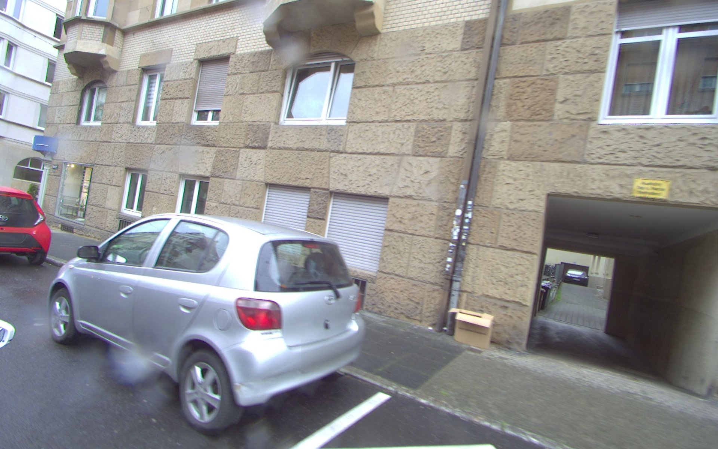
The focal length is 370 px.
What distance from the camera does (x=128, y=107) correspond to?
476 inches

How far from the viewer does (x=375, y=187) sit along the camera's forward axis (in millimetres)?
7138

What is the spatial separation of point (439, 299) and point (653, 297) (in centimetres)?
649

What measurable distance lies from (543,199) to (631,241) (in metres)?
5.64

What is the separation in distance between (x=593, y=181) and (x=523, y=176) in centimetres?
94

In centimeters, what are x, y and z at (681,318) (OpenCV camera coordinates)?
(563, 142, 647)

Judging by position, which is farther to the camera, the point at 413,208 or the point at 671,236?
the point at 671,236

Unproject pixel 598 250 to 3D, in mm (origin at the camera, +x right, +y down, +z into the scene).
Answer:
(8437, 560, 13071)

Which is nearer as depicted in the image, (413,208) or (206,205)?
(413,208)

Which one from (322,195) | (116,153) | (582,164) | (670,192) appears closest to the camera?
(670,192)

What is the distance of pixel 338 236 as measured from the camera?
7.62 meters

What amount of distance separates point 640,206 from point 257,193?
7395 mm

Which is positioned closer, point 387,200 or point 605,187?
point 605,187

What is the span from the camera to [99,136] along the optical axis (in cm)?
1294

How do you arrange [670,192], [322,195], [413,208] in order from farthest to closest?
[322,195] > [413,208] > [670,192]

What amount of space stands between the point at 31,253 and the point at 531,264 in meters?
9.47

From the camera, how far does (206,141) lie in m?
9.85

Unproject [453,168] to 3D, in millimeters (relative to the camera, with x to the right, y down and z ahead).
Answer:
(1606, -1100, 6379)

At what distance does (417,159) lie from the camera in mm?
6732

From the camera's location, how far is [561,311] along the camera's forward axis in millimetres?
16225

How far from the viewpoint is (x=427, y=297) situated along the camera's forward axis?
6431mm

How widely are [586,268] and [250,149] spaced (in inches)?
1484

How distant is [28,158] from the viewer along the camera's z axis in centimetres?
2656
